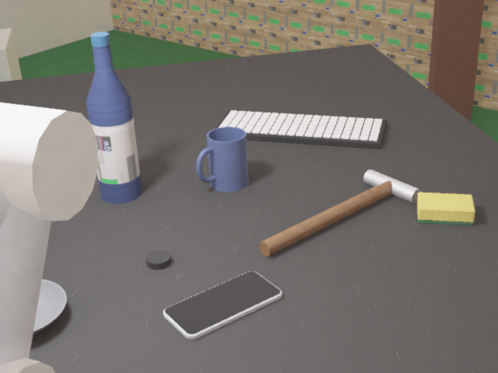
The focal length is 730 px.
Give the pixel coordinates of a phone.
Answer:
(221, 305)

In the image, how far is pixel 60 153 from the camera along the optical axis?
0.658m

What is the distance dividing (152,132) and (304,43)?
271.0 cm

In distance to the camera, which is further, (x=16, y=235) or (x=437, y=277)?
(x=437, y=277)

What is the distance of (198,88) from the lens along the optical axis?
1851mm

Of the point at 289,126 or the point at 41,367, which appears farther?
the point at 289,126

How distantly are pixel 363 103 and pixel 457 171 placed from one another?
1.285ft

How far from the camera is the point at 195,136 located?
1581 millimetres

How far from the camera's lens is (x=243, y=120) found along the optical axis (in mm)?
1607

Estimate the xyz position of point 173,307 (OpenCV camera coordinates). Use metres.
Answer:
(-0.106, 0.169, 1.023)

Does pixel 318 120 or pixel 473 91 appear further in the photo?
pixel 473 91

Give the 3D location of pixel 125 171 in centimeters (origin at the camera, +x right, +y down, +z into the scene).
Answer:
(-21.9, -2.7, 129.6)

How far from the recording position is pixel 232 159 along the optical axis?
4.313 ft

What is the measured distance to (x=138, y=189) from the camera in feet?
4.372

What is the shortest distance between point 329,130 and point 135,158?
0.442 m

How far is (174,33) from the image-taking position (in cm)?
483.3

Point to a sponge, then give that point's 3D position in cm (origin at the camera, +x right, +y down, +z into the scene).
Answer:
(445,209), at (32.1, 3.8, 119.5)

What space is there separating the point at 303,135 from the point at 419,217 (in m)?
0.388

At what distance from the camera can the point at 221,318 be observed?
39.17 inches
